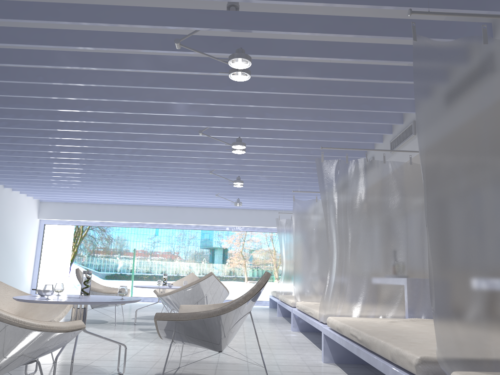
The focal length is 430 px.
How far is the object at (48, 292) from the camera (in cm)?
271.6
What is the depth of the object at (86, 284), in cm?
298.6
